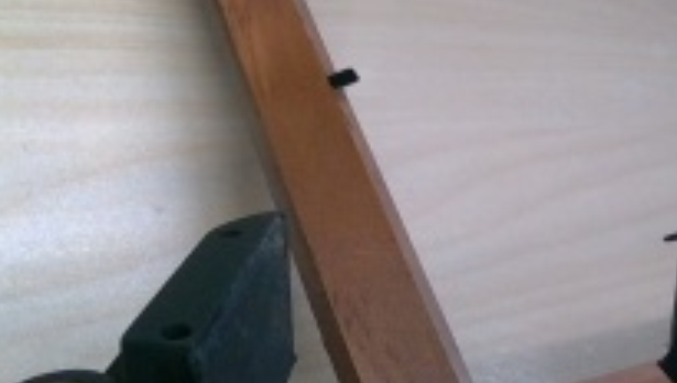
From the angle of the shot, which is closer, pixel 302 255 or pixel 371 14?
pixel 302 255

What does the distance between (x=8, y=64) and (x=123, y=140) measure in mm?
29

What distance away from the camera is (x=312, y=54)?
15.8cm

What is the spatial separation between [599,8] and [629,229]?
8.7 centimetres

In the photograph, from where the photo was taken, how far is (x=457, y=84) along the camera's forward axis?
20.5 cm

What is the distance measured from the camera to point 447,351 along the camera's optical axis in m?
0.12

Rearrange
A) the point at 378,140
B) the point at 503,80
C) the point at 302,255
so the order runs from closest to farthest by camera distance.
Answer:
the point at 302,255 → the point at 378,140 → the point at 503,80

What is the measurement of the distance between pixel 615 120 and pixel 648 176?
2.1cm

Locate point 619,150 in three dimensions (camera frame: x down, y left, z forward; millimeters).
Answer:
(-13, -87, 214)

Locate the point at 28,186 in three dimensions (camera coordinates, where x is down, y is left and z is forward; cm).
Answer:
(-0.1, 6.2, 15.4)

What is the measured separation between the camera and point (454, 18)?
0.22m

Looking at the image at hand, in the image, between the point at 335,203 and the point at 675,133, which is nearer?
the point at 335,203

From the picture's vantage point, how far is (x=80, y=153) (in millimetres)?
162

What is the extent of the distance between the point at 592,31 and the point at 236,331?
19.7 centimetres

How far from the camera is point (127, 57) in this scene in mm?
177

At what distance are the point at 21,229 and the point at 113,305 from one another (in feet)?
0.08

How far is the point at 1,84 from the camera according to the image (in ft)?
0.54

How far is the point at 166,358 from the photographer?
6.9 centimetres

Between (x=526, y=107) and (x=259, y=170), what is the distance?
85mm

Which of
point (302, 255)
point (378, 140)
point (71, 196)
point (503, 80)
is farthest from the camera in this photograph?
point (503, 80)

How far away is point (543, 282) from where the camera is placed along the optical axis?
0.599 ft

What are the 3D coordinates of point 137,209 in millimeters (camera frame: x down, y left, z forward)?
(4, 42, 159)

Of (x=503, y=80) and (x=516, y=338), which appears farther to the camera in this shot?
(x=503, y=80)
